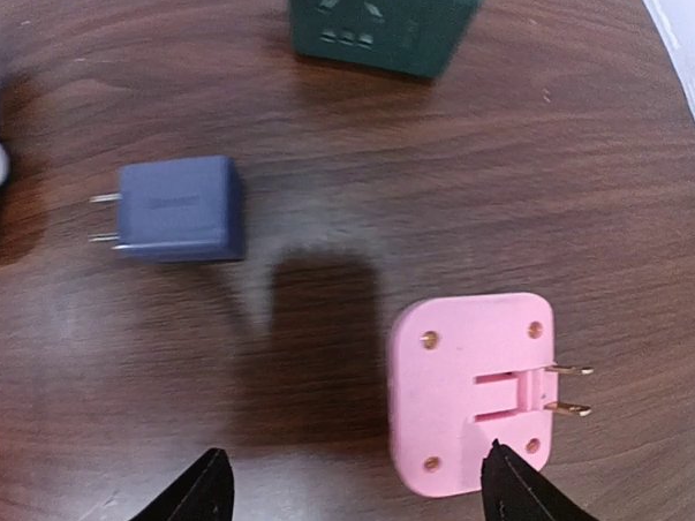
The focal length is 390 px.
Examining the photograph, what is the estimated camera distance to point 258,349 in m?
0.124

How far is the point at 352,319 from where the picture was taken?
12.7 centimetres

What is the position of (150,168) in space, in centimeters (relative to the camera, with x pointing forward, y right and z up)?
(9.9, -5.6, 2.6)

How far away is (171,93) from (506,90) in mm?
133

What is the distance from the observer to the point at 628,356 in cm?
13.4

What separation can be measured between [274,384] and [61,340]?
0.085m

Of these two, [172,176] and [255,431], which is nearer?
[172,176]

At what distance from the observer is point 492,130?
13.8 cm

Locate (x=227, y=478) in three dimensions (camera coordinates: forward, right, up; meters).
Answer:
(0.090, -0.032, -0.058)

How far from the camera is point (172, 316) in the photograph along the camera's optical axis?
0.403ft

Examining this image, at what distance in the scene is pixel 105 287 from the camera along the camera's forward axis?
4.79 inches

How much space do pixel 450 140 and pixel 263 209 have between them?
0.236 feet

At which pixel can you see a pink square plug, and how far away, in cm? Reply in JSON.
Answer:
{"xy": [473, 380], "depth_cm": 11.2}

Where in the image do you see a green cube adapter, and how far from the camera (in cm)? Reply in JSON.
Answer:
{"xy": [379, 23], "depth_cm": 10.5}

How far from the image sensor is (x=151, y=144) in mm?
128

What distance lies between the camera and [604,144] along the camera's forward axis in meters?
0.143

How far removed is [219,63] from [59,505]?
0.633 ft

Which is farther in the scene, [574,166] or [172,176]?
[574,166]

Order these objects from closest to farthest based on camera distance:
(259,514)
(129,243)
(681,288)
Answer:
1. (129,243)
2. (259,514)
3. (681,288)

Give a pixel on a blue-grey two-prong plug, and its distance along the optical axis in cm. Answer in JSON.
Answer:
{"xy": [179, 208], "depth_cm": 9.8}
